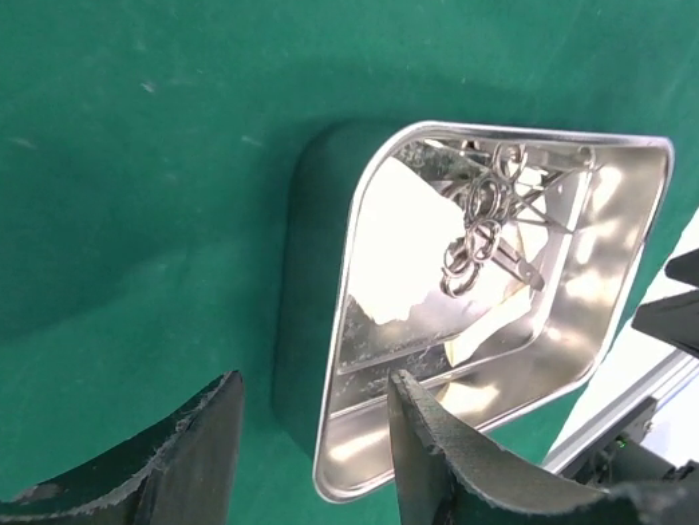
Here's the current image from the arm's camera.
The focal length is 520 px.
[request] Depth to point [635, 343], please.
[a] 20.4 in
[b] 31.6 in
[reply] a
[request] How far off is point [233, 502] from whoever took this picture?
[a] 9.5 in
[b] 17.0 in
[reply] a
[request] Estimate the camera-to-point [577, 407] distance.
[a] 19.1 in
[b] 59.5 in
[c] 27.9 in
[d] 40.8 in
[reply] a
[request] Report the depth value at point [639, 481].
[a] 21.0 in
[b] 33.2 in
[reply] a
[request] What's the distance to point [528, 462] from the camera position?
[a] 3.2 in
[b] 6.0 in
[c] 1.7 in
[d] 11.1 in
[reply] a
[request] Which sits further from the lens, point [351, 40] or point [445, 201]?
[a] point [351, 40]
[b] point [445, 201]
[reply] b
